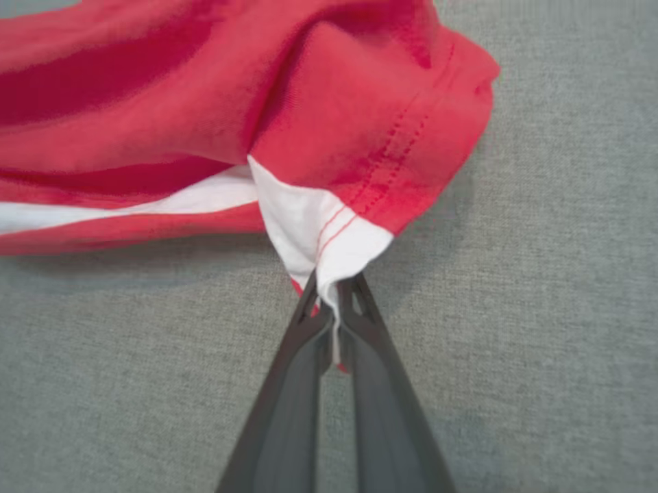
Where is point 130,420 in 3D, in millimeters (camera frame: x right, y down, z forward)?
(-80, 70, 132)

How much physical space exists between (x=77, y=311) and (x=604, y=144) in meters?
0.24

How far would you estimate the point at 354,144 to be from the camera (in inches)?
3.61

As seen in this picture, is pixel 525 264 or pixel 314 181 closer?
pixel 314 181

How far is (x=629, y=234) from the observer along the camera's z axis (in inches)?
4.70

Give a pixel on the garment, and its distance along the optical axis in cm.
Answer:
(192, 123), 10.6 cm

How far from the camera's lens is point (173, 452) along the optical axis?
12.5 centimetres

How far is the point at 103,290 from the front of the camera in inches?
6.01

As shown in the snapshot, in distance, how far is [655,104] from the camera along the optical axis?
0.448 ft

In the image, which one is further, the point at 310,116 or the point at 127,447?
the point at 127,447

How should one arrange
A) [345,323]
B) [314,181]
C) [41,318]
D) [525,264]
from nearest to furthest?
[345,323], [314,181], [525,264], [41,318]

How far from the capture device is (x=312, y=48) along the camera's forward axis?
92 mm

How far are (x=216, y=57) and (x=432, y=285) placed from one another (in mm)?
107

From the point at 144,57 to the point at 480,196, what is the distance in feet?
0.45

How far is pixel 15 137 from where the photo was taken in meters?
0.13

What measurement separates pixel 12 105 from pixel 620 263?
0.787ft

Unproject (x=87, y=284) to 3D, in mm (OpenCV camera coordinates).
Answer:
(-115, 18, 156)

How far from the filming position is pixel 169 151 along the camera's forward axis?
0.378 feet
